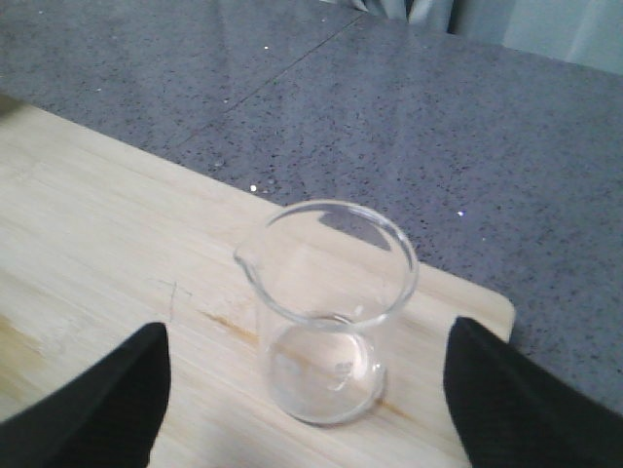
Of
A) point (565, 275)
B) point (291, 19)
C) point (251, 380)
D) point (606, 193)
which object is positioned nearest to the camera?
point (251, 380)

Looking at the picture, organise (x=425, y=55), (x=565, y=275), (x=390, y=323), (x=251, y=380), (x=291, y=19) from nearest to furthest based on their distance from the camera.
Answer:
(x=251, y=380)
(x=390, y=323)
(x=565, y=275)
(x=425, y=55)
(x=291, y=19)

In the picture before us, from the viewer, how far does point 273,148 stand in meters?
0.311

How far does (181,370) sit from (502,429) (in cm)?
11.9

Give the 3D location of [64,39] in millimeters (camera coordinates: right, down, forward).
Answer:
(-215, -158, 413)

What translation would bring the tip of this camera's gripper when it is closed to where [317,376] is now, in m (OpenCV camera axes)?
(0.000, 0.024, 0.056)

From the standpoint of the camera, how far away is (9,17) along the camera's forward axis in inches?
17.43

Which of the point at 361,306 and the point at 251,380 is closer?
the point at 251,380

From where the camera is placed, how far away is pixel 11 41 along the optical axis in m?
0.405

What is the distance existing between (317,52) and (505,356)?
1.228 feet

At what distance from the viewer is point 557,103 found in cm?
37.4

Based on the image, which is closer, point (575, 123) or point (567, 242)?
point (567, 242)

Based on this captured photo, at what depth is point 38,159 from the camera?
10.18 inches

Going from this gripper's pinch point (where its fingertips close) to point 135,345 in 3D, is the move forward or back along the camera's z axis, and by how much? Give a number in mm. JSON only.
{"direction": "back", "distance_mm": 19}

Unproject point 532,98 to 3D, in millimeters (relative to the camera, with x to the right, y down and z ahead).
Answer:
(171, -98, 378)

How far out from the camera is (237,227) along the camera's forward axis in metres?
0.228

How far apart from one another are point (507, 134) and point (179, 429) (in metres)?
0.286

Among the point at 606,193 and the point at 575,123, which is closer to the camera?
the point at 606,193

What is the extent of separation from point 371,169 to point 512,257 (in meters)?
0.099

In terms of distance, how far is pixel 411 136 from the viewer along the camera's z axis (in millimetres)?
330

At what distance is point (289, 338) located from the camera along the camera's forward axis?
0.184 meters

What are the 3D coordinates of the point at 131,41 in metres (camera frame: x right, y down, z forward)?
(-0.159, -0.158, 0.417)

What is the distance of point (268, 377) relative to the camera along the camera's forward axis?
17.2 centimetres

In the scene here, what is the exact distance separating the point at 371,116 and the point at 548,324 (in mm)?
189

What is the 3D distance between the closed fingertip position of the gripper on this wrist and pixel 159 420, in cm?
3.8

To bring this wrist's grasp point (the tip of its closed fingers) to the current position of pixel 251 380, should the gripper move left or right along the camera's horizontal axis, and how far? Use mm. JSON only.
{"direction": "left", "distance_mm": 23}

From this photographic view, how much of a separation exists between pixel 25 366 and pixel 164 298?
0.171 ft
